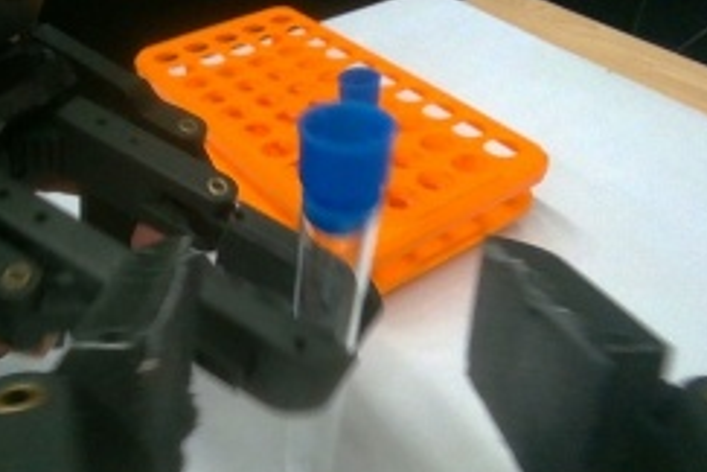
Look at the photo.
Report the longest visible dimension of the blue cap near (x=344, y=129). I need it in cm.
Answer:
2.2 centimeters.
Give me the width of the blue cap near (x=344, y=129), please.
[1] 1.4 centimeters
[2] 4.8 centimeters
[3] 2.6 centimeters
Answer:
1
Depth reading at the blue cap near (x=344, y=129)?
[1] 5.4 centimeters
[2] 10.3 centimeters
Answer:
2
